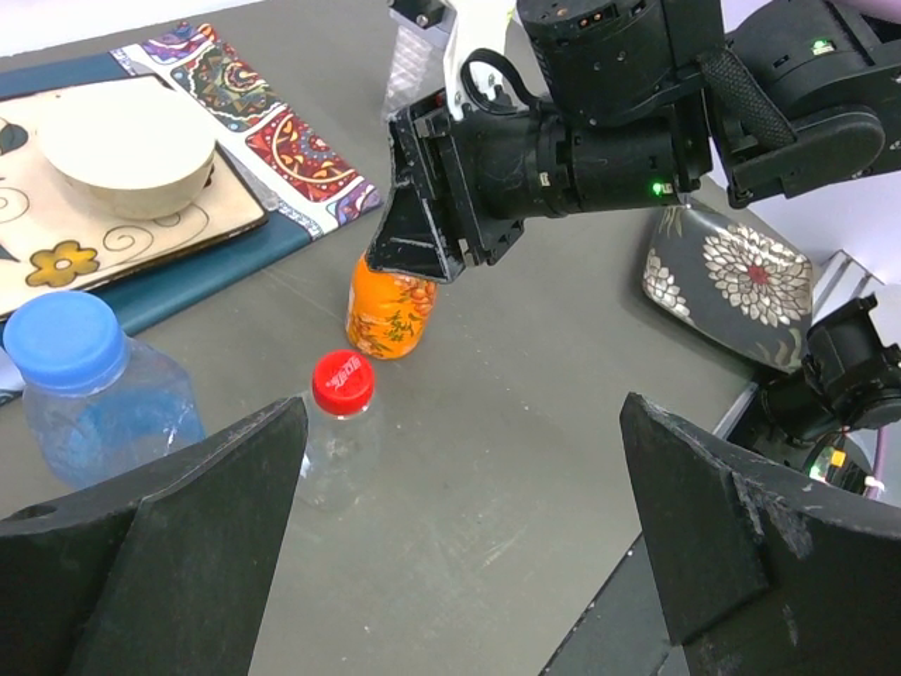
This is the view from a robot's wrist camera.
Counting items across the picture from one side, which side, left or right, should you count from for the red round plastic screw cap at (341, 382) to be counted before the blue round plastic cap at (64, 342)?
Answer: Right.
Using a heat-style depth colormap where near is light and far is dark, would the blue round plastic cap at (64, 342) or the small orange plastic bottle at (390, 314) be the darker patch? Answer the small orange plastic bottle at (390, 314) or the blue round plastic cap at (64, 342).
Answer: The small orange plastic bottle.
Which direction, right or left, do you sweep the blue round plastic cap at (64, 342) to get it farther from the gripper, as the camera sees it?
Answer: Left.
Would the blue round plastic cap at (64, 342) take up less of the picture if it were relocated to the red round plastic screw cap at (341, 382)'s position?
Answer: Yes.
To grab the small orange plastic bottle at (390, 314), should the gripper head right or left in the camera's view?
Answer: Left.
